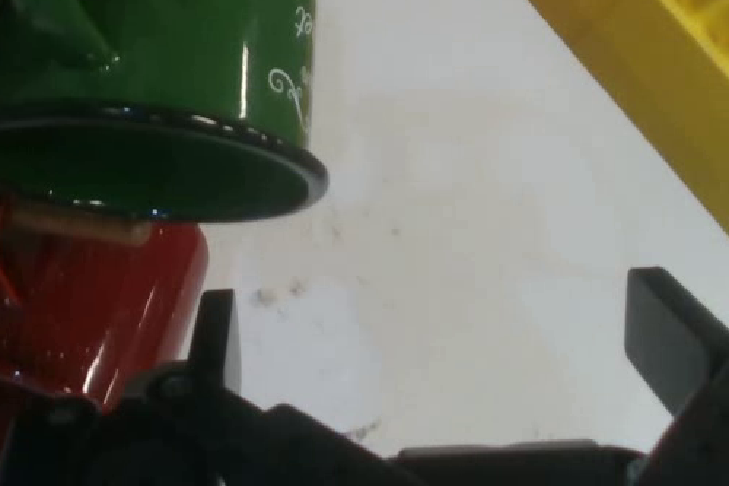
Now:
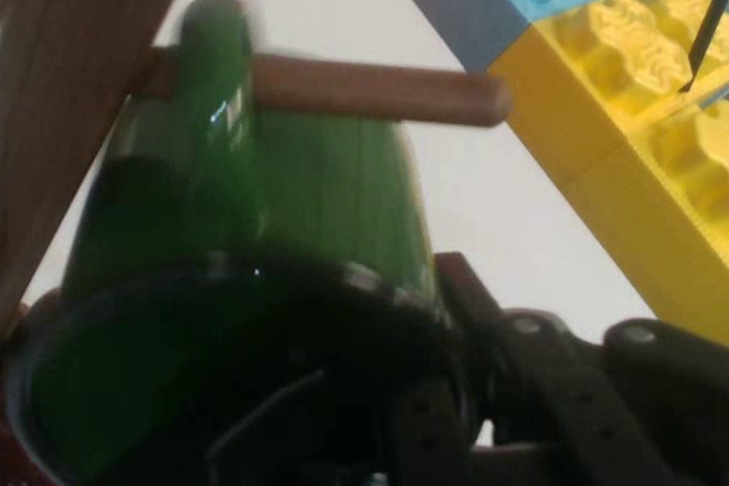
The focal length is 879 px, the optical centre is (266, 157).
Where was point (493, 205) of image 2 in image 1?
[486, 52]
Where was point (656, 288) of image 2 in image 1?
[678, 127]
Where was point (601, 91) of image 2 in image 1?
out of view
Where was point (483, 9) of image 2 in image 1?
out of view
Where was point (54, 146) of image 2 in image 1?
out of view
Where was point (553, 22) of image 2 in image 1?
out of view
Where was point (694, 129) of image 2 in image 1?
out of view
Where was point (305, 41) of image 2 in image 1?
out of view
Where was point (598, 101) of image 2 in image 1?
out of view
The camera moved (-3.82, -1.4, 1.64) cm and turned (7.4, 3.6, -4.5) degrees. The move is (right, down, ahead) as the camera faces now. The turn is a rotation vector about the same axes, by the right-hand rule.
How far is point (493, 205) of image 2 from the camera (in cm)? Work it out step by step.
Same point in image 1: (486, 52)
Lens distortion: small
With the camera's turn undone = (486, 52) rotated by (-7.4, -3.6, 4.5) degrees = (430, 182)
Shift in x = 430 - 493 = -63 px
Pixels from centre = 430 - 266 = 164 px
Depth = (focal length · move right - pixels from centre · move ahead) / shift = (879 · (-3.82) - 164 · 1.64) / (-63) = (-3357.78 - 268.96) / (-63) = -3626.74 / (-63) = 57.6 cm
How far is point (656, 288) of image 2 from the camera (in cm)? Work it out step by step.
Same point in image 1: (678, 127)
Lens distortion: small
With the camera's turn undone = (678, 127) rotated by (-7.4, -3.6, 4.5) degrees = (611, 270)
Shift in x = 611 - 656 = -45 px
Pixels from centre = 611 - 266 = 345 px
Depth = (focal length · move right - pixels from centre · move ahead) / shift = (879 · (-3.82) - 345 · 1.64) / (-45) = (-3357.78 - 565.8) / (-45) = -3923.58 / (-45) = 87.2 cm
